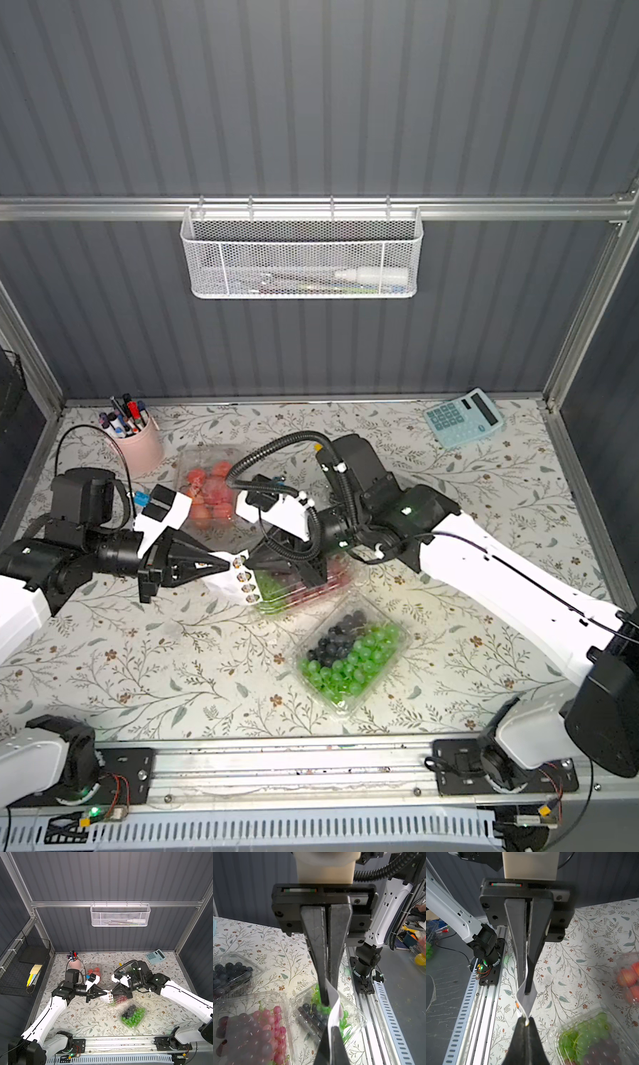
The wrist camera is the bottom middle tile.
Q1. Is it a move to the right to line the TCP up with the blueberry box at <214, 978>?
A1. nope

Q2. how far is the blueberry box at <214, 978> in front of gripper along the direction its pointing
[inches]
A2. 9 in in the pointing direction.

